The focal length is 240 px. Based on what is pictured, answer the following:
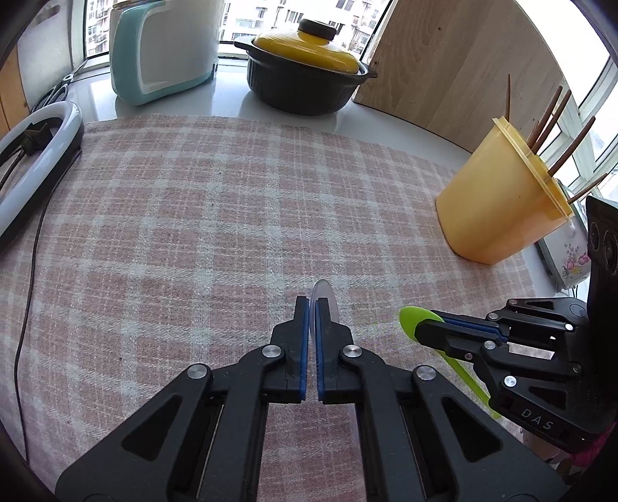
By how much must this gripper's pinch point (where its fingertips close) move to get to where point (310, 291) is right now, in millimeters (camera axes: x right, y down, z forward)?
(1, -2, 32)

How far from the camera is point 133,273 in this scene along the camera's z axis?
0.127m

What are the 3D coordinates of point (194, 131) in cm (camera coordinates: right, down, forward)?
(-11.9, -11.6, 20.5)

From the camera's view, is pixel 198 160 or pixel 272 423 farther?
pixel 198 160

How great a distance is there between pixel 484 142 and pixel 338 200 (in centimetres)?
17.4

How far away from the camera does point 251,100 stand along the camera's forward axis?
10.49 inches

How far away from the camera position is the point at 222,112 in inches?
9.31

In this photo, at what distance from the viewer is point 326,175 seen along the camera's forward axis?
22.7cm

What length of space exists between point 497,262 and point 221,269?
0.322 metres

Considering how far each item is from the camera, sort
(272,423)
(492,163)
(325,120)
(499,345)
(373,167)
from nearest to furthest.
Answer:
(499,345), (272,423), (492,163), (373,167), (325,120)

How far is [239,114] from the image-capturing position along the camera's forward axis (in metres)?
0.242

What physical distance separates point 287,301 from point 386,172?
0.196 meters

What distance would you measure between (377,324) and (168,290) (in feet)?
0.485

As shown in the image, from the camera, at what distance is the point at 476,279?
0.747 feet

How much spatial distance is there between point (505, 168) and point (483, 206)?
4.7cm

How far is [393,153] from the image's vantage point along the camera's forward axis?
0.293m

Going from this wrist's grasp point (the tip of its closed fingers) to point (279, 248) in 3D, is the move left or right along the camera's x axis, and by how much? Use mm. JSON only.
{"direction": "left", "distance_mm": 22}

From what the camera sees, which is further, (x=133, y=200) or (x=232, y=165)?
(x=232, y=165)

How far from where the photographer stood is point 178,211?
16.0 cm

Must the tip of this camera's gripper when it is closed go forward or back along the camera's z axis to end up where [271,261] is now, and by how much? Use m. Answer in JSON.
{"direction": "forward", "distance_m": 0.035}

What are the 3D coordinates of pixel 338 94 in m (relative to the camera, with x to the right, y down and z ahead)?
(0.035, -0.187, 0.254)

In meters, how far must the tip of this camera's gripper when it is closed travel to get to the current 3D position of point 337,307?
0.038

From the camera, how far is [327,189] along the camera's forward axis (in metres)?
0.218

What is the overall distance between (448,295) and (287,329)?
0.597 ft

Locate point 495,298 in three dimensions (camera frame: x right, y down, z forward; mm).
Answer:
(233, 68, 227)

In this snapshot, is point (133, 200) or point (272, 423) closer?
point (272, 423)

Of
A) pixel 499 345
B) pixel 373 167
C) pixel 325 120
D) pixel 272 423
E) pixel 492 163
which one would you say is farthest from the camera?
pixel 325 120
